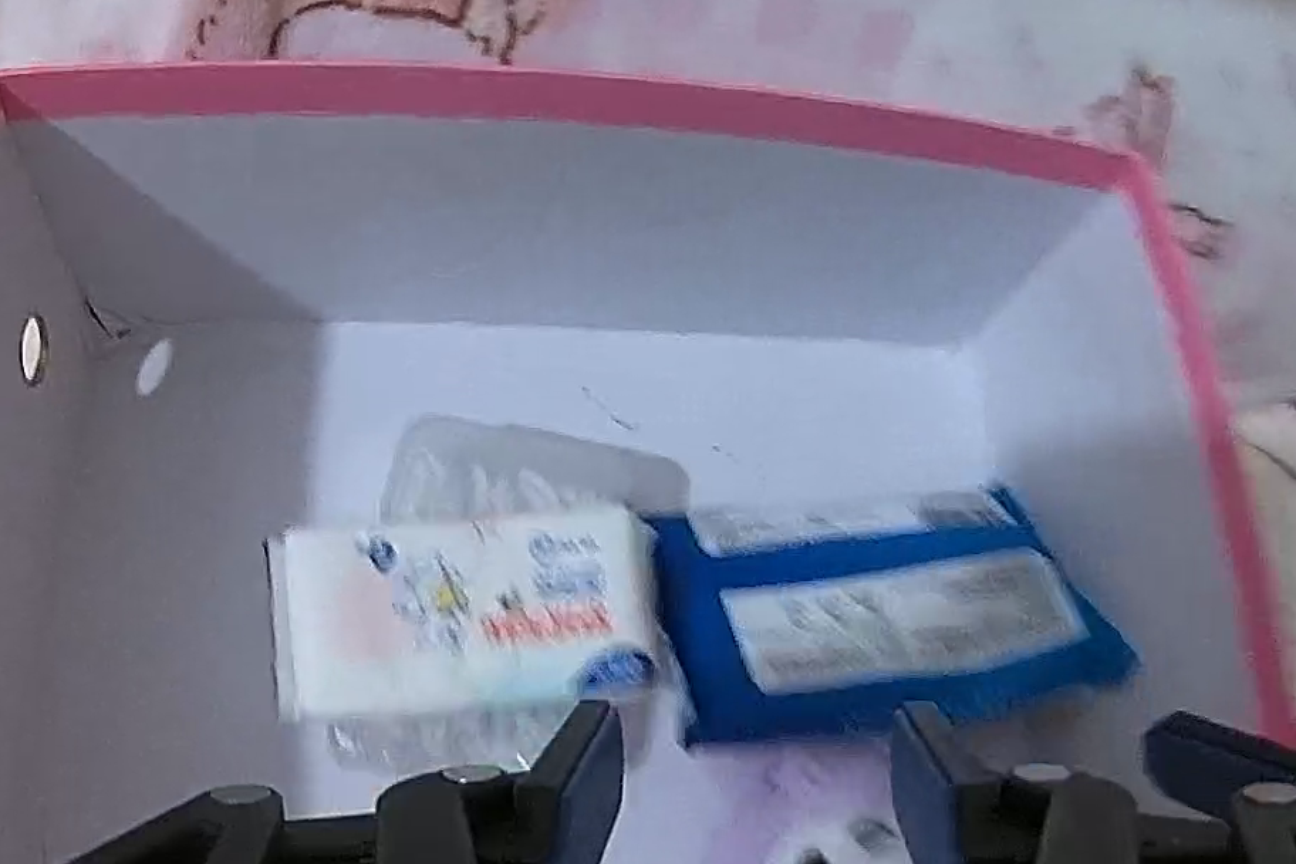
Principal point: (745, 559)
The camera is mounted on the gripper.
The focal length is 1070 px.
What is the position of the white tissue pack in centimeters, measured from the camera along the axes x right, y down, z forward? (-5.8, 2.9, 21.6)
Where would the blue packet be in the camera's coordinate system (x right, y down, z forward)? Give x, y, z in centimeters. (3.7, 3.2, 25.6)
